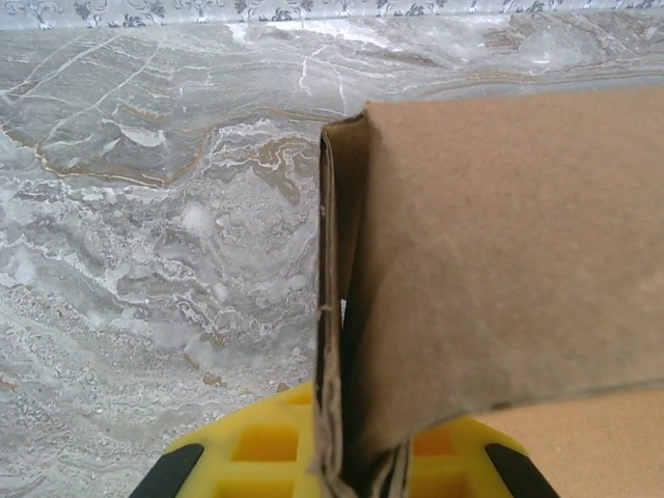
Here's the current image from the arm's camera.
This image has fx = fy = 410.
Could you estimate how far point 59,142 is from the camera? 24.6cm
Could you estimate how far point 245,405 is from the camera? 19.3cm
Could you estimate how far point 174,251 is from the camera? 22.3cm
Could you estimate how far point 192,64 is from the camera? 28.3cm
